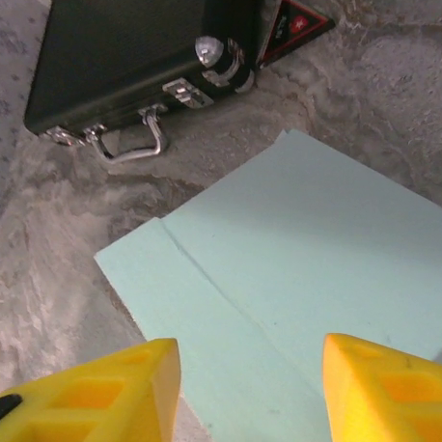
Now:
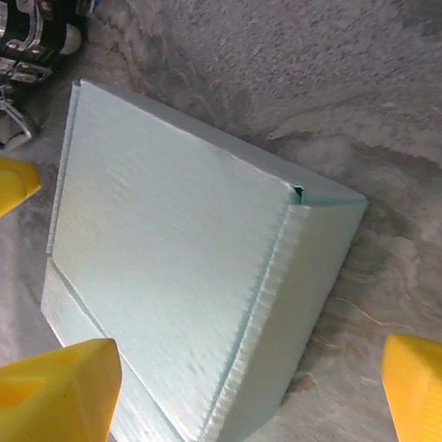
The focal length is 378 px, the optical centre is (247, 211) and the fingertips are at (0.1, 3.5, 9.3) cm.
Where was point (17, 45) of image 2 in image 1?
[209, 76]
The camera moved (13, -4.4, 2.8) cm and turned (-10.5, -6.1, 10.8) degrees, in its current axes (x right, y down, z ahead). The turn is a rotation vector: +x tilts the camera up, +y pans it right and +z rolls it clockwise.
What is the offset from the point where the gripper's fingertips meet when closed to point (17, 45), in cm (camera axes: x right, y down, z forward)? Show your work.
Match in image 1: (209, 76)
Lens distortion: small
Without the rotation = (209, 76) rotated by (10.5, 6.1, -10.8) degrees = (214, 0)
Parallax in x = 214 - 17 = 197 px
Pixels from centre = 214 - 247 = -33 px
Depth = (focal length * move right - pixels from centre * move ahead) / parallax = (378 * 13 - (-33) * 2.8) / 197 = (4914 - (-92.4)) / 197 = 5006.4 / 197 = 25.4 cm
Right of the camera: about -15.6 cm
Down from the camera: about -11.3 cm
From the fingertips = (right, down, depth) - fingertips = (-15.6, -11.3, 25.4) - (0.1, 3.5, 9.3) = (-15.7, -14.8, 16.1) cm
Between the fingers? no
